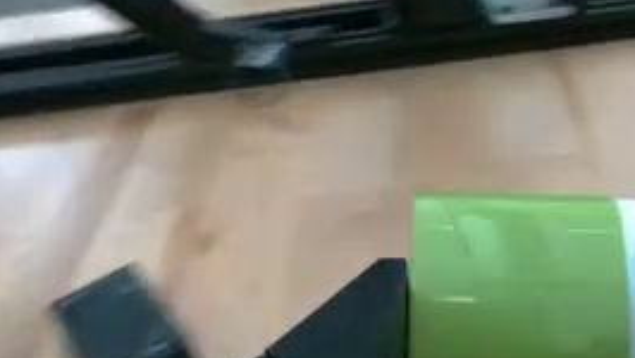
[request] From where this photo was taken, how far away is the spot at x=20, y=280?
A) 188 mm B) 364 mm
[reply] B
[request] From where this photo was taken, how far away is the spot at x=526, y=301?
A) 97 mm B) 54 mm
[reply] A
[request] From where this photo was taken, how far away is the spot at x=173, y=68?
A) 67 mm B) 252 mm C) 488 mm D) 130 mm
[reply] C
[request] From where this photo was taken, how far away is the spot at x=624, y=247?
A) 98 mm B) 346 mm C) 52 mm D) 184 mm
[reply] A
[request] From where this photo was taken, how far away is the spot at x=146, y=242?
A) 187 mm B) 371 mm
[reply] B
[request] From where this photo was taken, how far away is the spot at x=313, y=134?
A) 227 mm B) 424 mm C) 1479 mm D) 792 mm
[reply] B
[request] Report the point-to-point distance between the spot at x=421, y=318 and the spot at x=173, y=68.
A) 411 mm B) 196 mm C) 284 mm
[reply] A
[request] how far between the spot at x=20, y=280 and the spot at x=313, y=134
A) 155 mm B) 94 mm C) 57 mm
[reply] A
